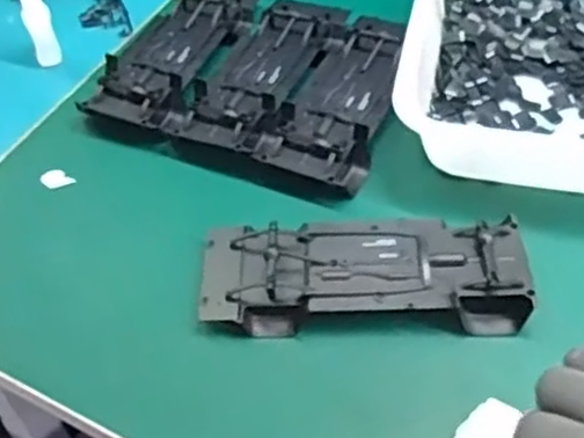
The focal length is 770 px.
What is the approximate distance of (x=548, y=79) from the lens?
596mm

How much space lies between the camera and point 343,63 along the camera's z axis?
596 millimetres

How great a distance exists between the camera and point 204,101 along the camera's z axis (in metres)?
0.573

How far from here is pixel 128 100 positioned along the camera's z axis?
57.7 cm

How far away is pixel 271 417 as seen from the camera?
0.433 metres

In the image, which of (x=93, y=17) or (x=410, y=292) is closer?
(x=410, y=292)

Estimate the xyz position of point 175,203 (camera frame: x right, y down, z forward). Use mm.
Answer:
(-83, -11, 550)

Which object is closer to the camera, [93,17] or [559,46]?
[559,46]

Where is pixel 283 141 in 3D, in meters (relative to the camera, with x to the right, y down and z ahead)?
(-0.006, -0.054, 0.541)

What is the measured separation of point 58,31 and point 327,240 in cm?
35.5

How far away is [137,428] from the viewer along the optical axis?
1.417ft

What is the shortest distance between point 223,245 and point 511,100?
0.825ft

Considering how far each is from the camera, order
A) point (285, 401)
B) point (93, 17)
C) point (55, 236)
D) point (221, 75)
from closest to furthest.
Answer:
1. point (285, 401)
2. point (55, 236)
3. point (221, 75)
4. point (93, 17)

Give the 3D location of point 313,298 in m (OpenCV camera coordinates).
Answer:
(0.013, 0.047, 0.460)

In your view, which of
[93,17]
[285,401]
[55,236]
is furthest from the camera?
[93,17]

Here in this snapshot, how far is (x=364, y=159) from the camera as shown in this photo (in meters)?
0.543

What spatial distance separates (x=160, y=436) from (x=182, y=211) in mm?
173

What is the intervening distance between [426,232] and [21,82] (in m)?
0.380

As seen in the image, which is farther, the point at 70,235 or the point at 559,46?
the point at 559,46

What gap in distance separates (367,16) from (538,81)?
14.9 centimetres

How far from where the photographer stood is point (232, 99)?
22.53 inches

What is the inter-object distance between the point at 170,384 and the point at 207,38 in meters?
0.298

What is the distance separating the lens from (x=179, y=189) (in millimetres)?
556
